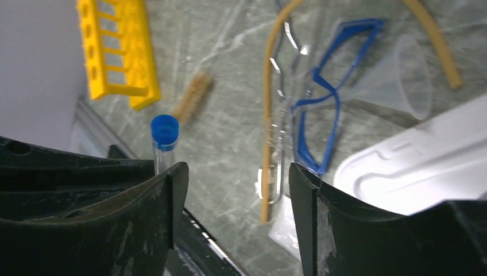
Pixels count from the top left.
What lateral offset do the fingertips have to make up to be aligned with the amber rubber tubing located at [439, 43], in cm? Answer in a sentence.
The horizontal offset in the image from the tool tip to the amber rubber tubing located at [439, 43] is 15.6 centimetres to the right.
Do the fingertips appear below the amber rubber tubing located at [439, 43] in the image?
Yes.
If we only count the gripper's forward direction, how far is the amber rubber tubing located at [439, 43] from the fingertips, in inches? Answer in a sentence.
In the gripper's forward direction, the gap from the tips to the amber rubber tubing located at [439, 43] measures 4.0 inches.
